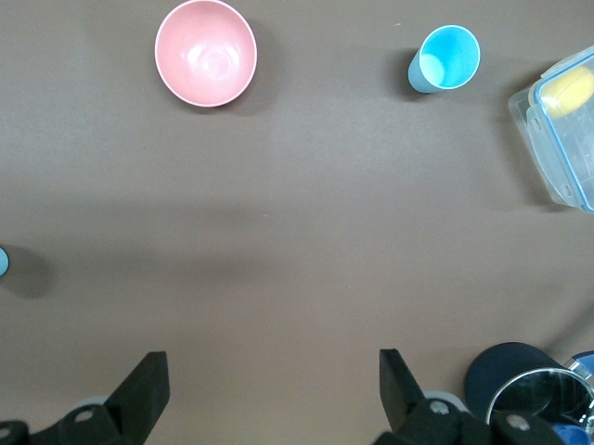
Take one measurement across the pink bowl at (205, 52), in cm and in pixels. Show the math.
True span ≈ 13.7 cm
Edge pixels: (154, 53), (257, 53)
Apparent span = 257 − 154 = 103 px
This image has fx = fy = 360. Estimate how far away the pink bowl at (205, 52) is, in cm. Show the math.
Distance from the camera = focal length × true span ÷ apparent span = 360 × 13.7 ÷ 103 = 47.9 cm
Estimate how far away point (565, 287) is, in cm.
58.7
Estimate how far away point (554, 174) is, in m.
0.501
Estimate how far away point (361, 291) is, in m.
0.586
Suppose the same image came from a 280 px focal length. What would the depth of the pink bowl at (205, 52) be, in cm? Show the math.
Distance from the camera = focal length × true span ÷ apparent span = 280 × 13.7 ÷ 103 = 37.2 cm
